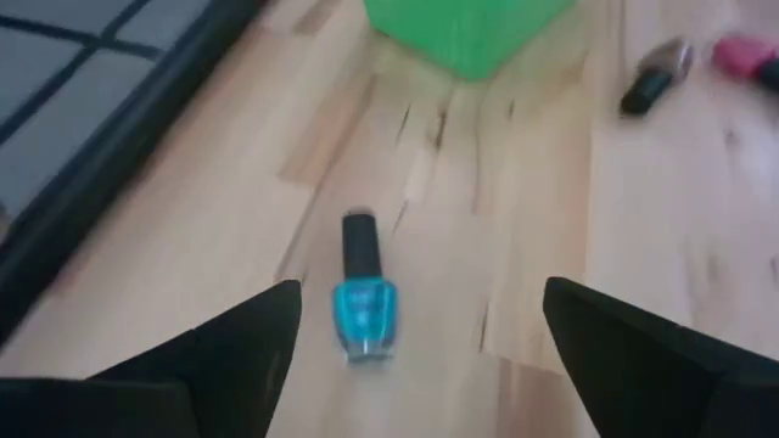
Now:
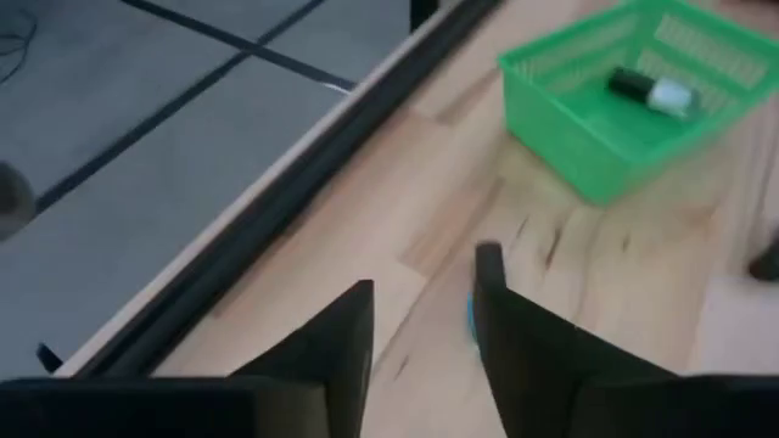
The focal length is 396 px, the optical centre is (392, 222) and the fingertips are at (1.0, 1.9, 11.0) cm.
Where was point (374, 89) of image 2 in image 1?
[212, 6]
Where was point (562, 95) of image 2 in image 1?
out of view
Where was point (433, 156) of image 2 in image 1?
[298, 66]
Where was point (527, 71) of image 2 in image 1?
out of view
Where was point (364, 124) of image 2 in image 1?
[212, 43]
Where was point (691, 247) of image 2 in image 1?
[570, 100]
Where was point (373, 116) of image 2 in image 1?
[220, 33]
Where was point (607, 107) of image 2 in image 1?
out of view
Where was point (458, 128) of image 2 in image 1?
[320, 34]
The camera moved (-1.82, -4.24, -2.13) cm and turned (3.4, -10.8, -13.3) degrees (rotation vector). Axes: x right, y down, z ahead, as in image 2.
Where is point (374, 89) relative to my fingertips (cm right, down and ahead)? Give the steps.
Same point in image 1: (212, 6)
Lens distortion: small
Corrected for the turn = (212, 6) rotated by (-3.4, 10.8, 13.3) degrees = (345, 21)
Shift in y = 21 - 89 = -68 px
Pixels from centre = 21 - 222 = -201 px
Depth = (focal length · move down - pixels from centre · move ahead) / shift = (396 · (-4.24) - (-201) · (-2.13)) / (-68) = (-1679.04 - 428.13) / (-68) = -2107.17 / (-68) = 31.0 cm
Right of the camera = (x - centre x) · depth / focal length = (374 - 392) · 31.0 / 396 = -1.4 cm
Down from the camera = (y - centre y) · depth / focal length = (89 - 222) · 31.0 / 396 = -10.4 cm
From the fingertips = (right, down, depth) - fingertips = (-1.4, -10.4, 31.0) - (1.0, 1.9, 11.0) = (-2.4, -12.3, 20.0) cm
Between the fingers? no
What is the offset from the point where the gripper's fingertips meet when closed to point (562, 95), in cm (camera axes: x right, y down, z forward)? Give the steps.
Same point in image 1: out of view, so can't triangulate
Depth by eye ≈ 29.9 cm
Right of the camera ≈ 13.0 cm
Down from the camera ≈ -9.7 cm
From the fingertips = (right, down, depth) - fingertips = (13.0, -9.7, 29.9) - (1.0, 1.9, 11.0) = (12.0, -11.6, 18.9) cm
Between the fingers? no
